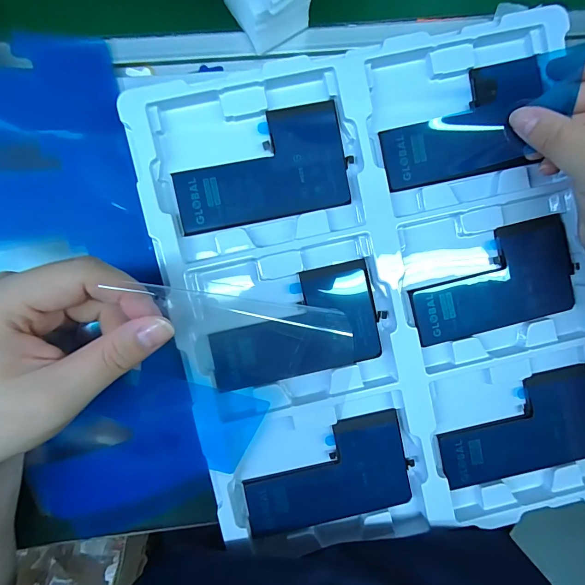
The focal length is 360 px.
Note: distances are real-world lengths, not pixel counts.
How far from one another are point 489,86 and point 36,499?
39.5cm

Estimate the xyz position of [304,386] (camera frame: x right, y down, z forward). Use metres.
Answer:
(0.008, 0.064, 0.243)

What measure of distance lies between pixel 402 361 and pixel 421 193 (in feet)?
0.36

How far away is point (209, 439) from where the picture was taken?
8.95 inches

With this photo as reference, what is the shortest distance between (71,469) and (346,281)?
21.7cm

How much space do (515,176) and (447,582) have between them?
9.66 inches

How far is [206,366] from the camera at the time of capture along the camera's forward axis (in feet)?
0.75

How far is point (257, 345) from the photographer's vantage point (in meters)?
0.23

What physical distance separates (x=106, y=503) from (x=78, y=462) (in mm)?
38

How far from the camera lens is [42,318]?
0.16 metres

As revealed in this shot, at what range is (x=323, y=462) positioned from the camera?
23.9 centimetres

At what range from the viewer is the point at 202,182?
223 millimetres

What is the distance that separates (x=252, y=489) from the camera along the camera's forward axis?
0.24 metres

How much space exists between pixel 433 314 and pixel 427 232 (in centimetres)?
5.5

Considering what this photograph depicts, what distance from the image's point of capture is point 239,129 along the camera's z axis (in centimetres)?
22.5

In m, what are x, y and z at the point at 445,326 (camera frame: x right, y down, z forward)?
(0.101, 0.023, 0.237)

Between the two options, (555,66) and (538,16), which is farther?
(538,16)

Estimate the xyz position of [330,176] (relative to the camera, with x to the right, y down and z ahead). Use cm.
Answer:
(2.4, -7.4, 22.7)

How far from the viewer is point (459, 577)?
20.0 cm

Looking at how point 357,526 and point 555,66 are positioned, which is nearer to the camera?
point 555,66

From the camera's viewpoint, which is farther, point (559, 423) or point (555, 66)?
point (559, 423)
